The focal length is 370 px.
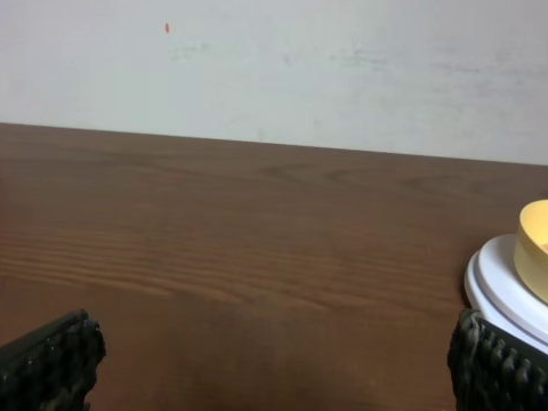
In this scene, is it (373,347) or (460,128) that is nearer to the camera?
(373,347)

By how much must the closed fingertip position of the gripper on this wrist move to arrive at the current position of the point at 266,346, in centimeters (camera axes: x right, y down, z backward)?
(-0.7, 7.3, -18.6)

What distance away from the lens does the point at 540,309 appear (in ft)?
0.894

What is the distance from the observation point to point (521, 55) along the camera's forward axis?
52.2 cm

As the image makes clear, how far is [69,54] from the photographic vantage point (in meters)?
0.569

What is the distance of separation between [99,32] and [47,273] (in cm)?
38.4

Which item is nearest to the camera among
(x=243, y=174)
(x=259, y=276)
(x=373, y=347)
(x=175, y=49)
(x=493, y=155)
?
(x=373, y=347)

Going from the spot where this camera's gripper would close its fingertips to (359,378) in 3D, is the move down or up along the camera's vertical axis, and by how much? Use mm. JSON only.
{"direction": "down", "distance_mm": 89}

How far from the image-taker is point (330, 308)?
31.6 centimetres

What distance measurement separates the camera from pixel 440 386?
25.9 cm

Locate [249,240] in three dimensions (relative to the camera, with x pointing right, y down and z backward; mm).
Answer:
(-26, 36, -390)

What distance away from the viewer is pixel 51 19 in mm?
545

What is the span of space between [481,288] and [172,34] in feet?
1.676

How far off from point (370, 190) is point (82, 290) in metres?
0.351

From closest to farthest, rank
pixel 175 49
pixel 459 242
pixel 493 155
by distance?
pixel 459 242 < pixel 175 49 < pixel 493 155

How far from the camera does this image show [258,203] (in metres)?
0.452

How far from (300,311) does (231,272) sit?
3.03 inches

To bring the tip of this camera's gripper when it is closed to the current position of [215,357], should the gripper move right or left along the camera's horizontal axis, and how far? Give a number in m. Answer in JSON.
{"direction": "left", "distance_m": 0.044}

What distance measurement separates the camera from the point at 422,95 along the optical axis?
1.833 feet

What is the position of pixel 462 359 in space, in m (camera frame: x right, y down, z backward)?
(0.045, 0.037, -0.087)

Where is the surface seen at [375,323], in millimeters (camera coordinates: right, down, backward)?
(83, 97, -303)

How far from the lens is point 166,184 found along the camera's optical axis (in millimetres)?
483

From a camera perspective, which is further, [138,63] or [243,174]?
[138,63]

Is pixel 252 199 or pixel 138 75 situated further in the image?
pixel 138 75

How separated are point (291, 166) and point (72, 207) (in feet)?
0.941

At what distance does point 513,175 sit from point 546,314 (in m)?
0.347

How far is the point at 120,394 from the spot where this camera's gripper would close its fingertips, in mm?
204
